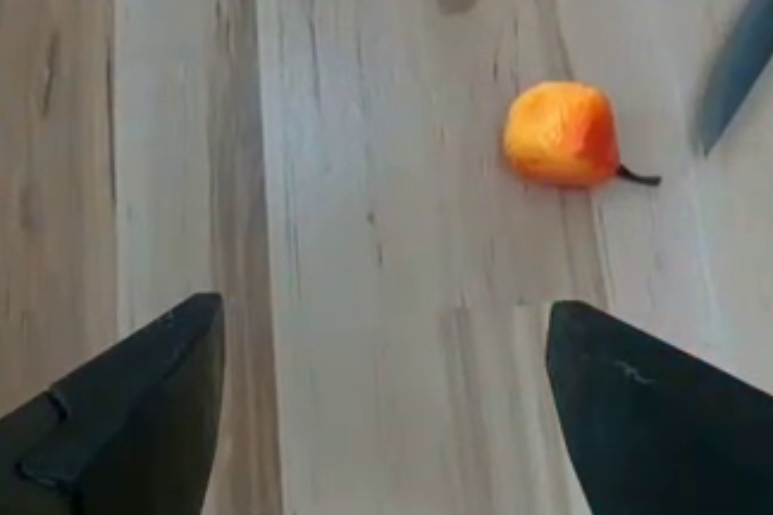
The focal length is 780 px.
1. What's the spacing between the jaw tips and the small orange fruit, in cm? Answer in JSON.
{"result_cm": 12.6}
